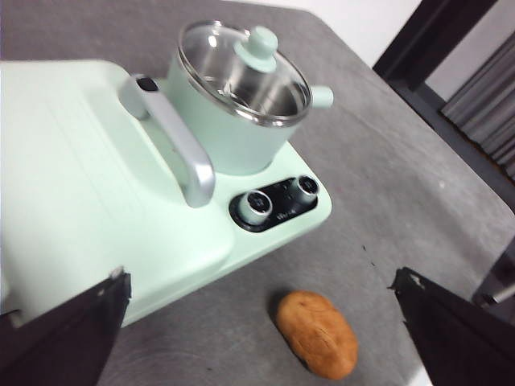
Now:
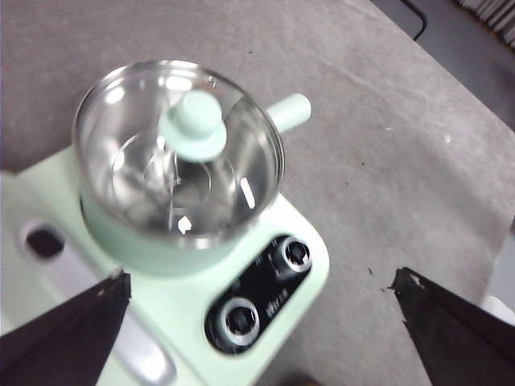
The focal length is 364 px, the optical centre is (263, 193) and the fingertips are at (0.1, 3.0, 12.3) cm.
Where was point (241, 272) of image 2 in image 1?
[262, 186]
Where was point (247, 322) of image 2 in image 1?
[263, 206]
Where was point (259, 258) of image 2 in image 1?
[277, 184]
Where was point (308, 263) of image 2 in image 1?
[315, 195]
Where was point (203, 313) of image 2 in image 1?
[229, 198]
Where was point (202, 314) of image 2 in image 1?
[228, 199]
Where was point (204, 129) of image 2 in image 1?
[264, 49]
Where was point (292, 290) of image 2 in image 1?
[299, 212]
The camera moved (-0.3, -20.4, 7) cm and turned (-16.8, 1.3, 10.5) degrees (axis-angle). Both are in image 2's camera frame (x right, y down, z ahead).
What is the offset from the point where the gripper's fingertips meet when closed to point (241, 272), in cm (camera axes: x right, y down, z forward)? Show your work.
Match in image 1: (262, 186)
Lens distortion: small
With the camera's turn undone = (262, 186) rotated by (16.8, -1.3, -10.5) degrees = (242, 77)
Disparity in y = 77 - 272 = -195 px
Pixels from centre = 77 - 193 = -116 px
Depth = (focal length · move down - pixels from centre · move ahead) / disparity = (364 · (-20.4) - (-116) · 7) / (-195) = (-7425.6 - (-812)) / (-195) = -6613.6 / (-195) = 33.9 cm
Right of the camera = (x - centre x) · depth / focal length = (241 - 263) · 33.9 / 364 = -2.0 cm
Down from the camera = (y - centre y) · depth / focal length = (272 - 193) · 33.9 / 364 = 7.4 cm
Offset = (right, down, depth) - fingertips = (-2.0, 7.4, 33.9) - (0.1, 3.0, 12.3) = (-2.1, 4.4, 21.6) cm
Between the fingers? no
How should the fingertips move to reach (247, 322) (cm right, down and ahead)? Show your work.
Match in image 1: (263, 206)
Lens distortion: small
With the camera's turn undone = (263, 206) rotated by (16.8, -1.3, -10.5) degrees = (247, 98)
Disparity in y = 98 - 322 = -224 px
Pixels from centre = 98 - 193 = -95 px
Depth = (focal length · move down - pixels from centre · move ahead) / disparity = (364 · (-20.4) - (-95) · 7) / (-224) = (-7425.6 - (-665)) / (-224) = -6760.6 / (-224) = 30.2 cm
Right of the camera = (x - centre x) · depth / focal length = (247 - 263) · 30.2 / 364 = -1.3 cm
Down from the camera = (y - centre y) · depth / focal length = (322 - 193) · 30.2 / 364 = 10.7 cm
Offset = (right, down, depth) - fingertips = (-1.3, 10.7, 30.2) - (0.1, 3.0, 12.3) = (-1.4, 7.7, 17.9) cm
Between the fingers? no
